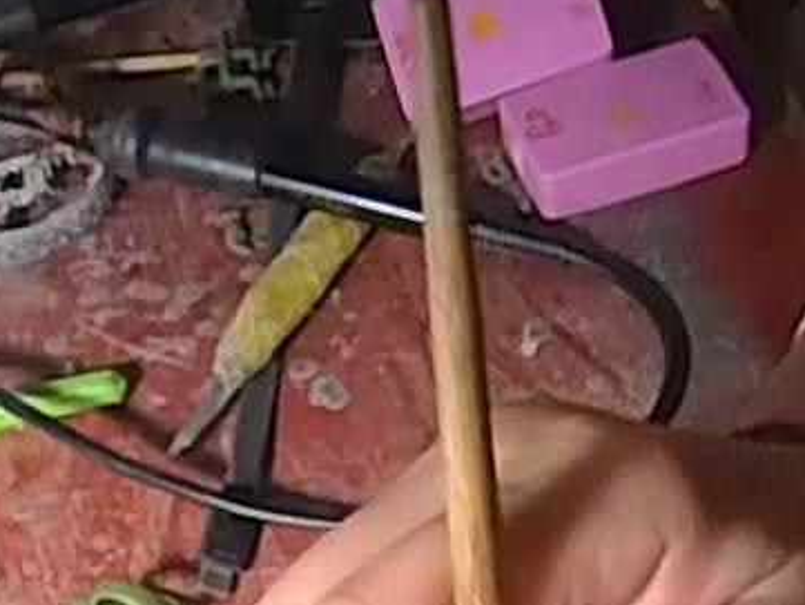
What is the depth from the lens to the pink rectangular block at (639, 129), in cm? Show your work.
Edge pixels: (511, 163), (739, 92)
True span across the view ≈ 7.5 cm
Apparent span = √((739 - 511)² + (163 - 92)²) = 239 px
Focal length ≈ 1460 px
Distance = focal length × true span / apparent span = 1460 × 7.5 / 239 = 45.8 cm
